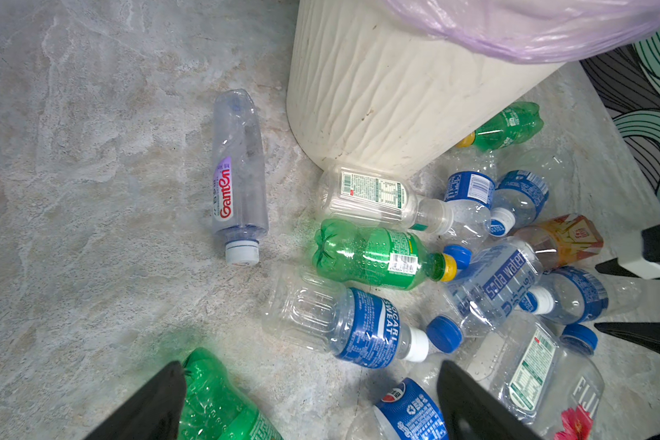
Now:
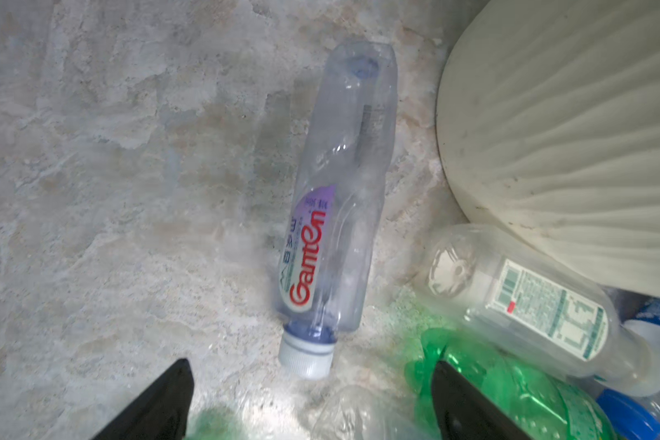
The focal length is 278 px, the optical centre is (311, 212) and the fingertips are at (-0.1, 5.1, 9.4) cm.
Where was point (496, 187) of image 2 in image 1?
[319, 140]
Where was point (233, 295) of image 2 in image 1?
[190, 249]
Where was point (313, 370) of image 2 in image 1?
[246, 255]
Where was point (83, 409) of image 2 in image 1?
[99, 351]
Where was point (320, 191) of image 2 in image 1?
[223, 160]
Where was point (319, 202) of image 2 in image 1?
[224, 165]
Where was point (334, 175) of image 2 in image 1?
[229, 152]
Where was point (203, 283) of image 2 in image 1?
[169, 248]
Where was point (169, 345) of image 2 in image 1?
[154, 291]
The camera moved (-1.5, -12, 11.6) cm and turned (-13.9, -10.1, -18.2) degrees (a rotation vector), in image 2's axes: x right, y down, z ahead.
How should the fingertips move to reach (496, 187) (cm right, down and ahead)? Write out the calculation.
Same point in image 1: (319, 140)
Lens distortion: small, but non-square pixels can throw off triangulation
Estimated depth ≈ 17.0 cm
Right of the camera = (x - centre x) * depth / focal length = (496 - 311) * 17.0 / 278 = 11.3 cm
Down from the camera = (y - centre y) * depth / focal length = (187 - 212) * 17.0 / 278 = -1.5 cm
From the fingertips = (right, down, depth) - fingertips = (11.3, -1.5, 17.0) - (-0.1, 5.1, 9.4) = (11.4, -6.6, 7.6) cm
Between the fingers? no
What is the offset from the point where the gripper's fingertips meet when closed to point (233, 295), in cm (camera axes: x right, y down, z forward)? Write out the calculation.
Same point in image 1: (190, 249)
Lens distortion: small
Without the rotation = (190, 249) rotated by (13.9, 10.1, 18.2) degrees = (248, 152)
Disparity in y = 152 - 295 = -143 px
Pixels from centre = 152 - 212 = -60 px
Depth = (focal length * move down - pixels from centre * move ahead) / disparity = (278 * (-12) - (-60) * 11.6) / (-143) = (-3336 - (-696)) / (-143) = -2640 / (-143) = 18.5 cm
Right of the camera ≈ -5.2 cm
Down from the camera ≈ 5.1 cm
From the fingertips = (right, down, depth) - fingertips = (-5.2, 5.1, 18.5) - (-0.1, 5.1, 9.4) = (-5.1, 0.0, 9.1) cm
Between the fingers? no
